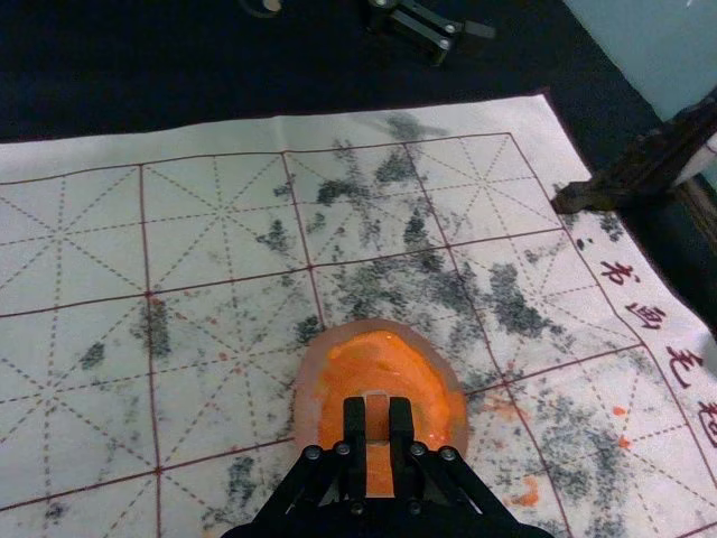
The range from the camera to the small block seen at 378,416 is 15 centimetres.
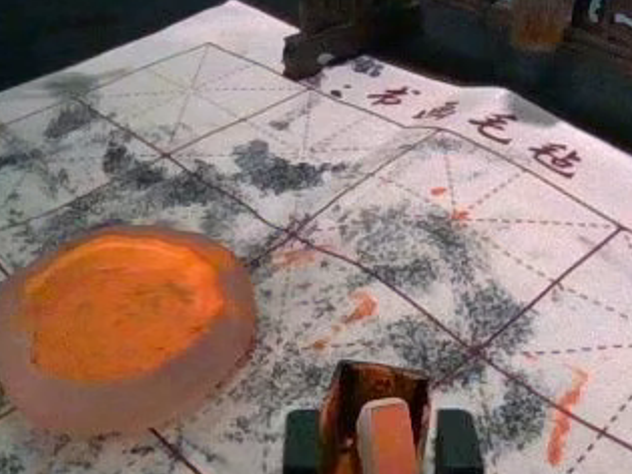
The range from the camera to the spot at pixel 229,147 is 40 centimetres.
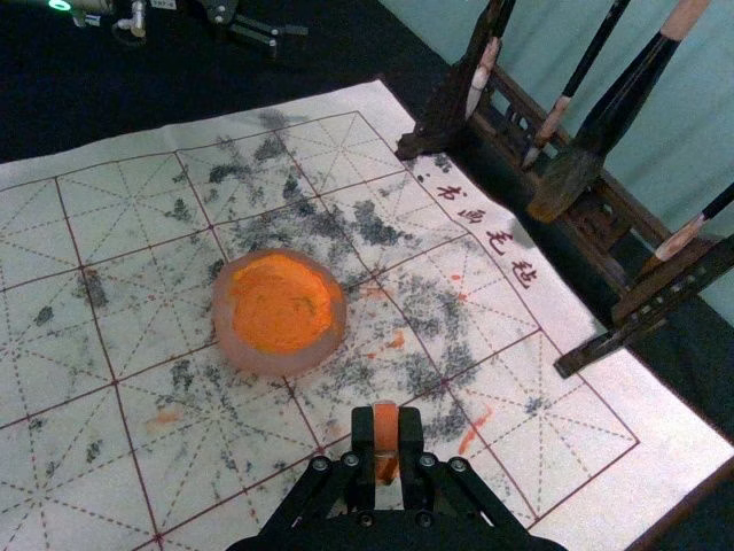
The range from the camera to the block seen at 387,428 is 15 centimetres.
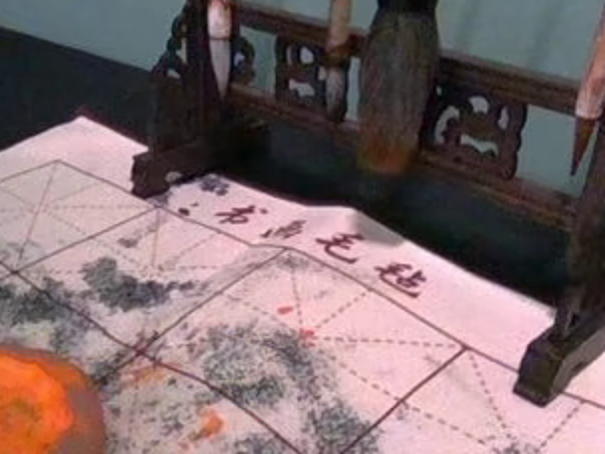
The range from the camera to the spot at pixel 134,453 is 28 centimetres.
